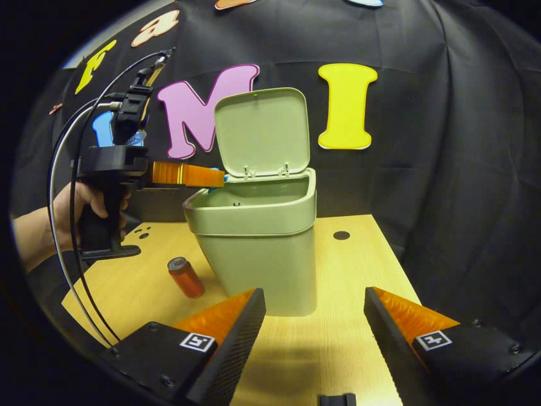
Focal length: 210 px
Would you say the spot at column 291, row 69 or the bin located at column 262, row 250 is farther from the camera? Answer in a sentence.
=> In terms of distance to the camera, between the spot at column 291, row 69 and the bin located at column 262, row 250 the larger belongs to the spot at column 291, row 69.
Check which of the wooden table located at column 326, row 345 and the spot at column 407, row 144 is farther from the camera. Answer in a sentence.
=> Of the wooden table located at column 326, row 345 and the spot at column 407, row 144, the one farther from the camera is the spot at column 407, row 144.
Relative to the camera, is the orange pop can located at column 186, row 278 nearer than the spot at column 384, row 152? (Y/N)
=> Y.
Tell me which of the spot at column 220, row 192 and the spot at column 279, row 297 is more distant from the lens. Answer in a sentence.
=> Depth comparison of the spot at column 220, row 192 and the spot at column 279, row 297: the farther is the spot at column 220, row 192.
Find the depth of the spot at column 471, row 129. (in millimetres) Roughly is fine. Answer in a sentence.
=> The spot at column 471, row 129 appears at a camera distance of 338 millimetres.
